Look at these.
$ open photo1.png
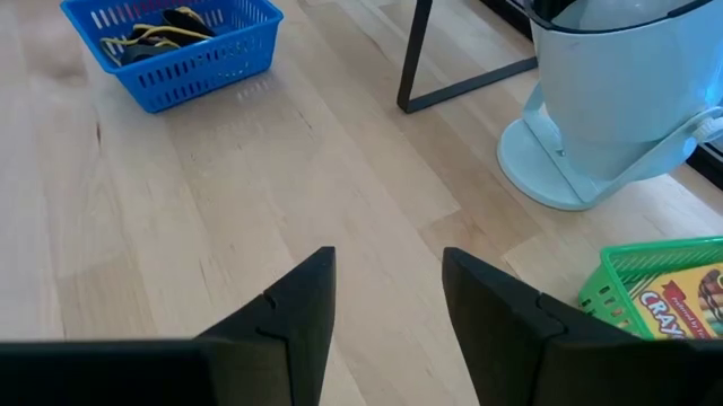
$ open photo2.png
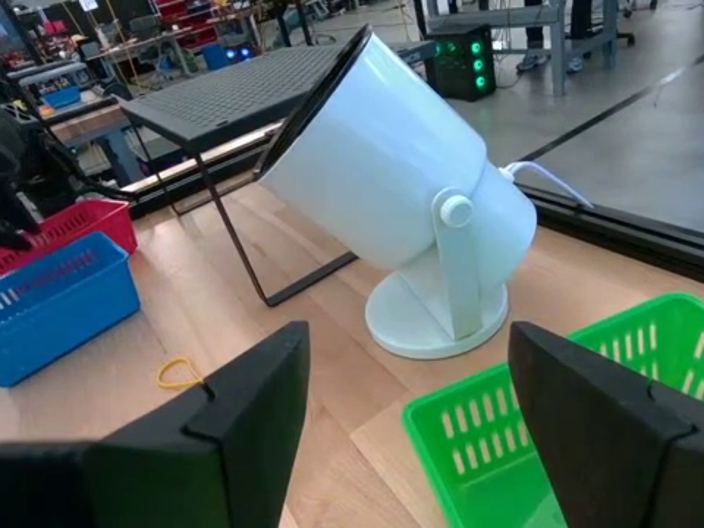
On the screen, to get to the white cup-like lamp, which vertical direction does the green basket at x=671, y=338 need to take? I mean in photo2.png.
Up.
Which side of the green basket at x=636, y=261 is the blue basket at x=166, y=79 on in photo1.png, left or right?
Left.
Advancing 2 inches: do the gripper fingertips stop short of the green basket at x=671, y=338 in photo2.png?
Yes.
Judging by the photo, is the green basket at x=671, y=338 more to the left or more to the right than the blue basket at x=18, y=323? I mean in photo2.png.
Right.
